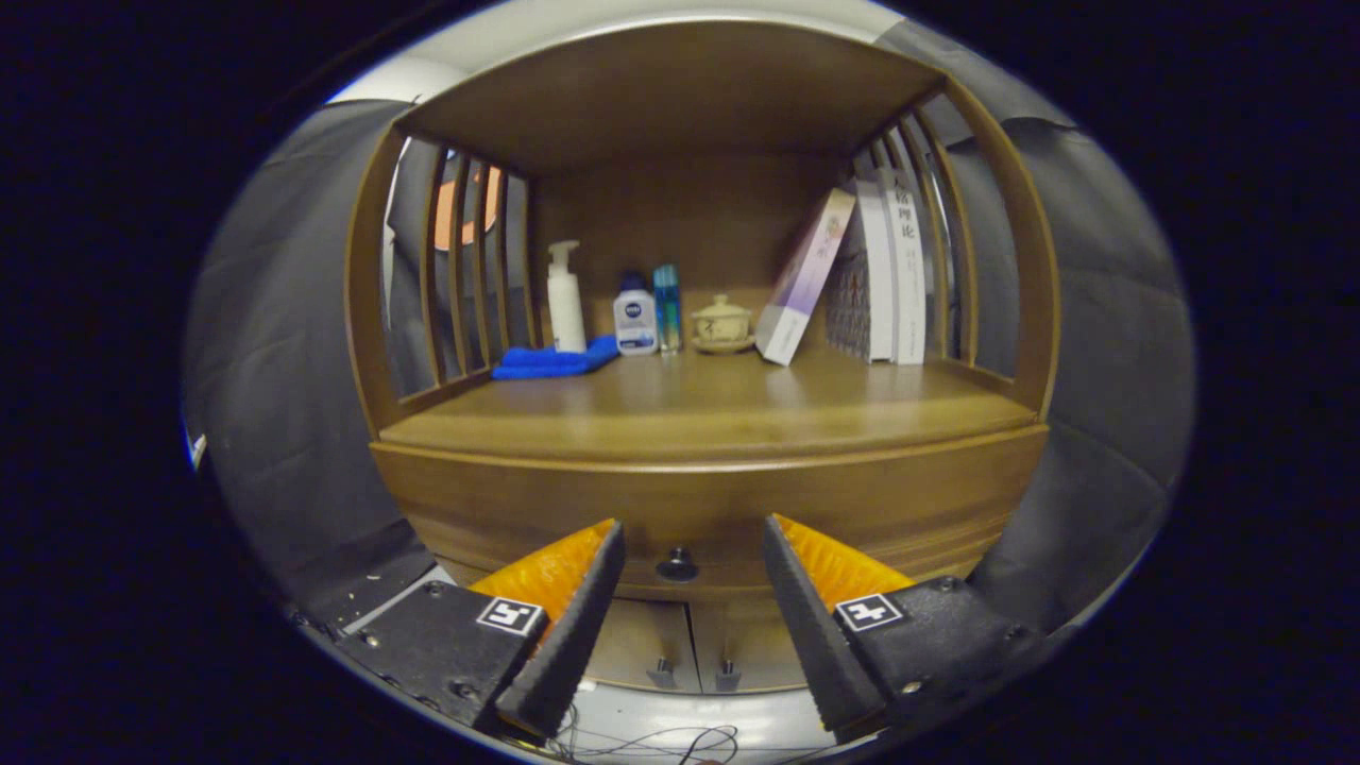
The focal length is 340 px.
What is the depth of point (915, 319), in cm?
31.6
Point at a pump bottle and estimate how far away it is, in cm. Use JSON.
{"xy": [564, 299], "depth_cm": 43.5}
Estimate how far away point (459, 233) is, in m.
0.301
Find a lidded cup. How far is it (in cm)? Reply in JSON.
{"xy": [723, 323], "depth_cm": 42.7}
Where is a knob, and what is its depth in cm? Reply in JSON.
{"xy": [676, 564], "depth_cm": 17.9}
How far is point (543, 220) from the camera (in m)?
0.468
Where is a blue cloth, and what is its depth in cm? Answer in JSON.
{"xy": [553, 360], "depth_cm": 38.6}
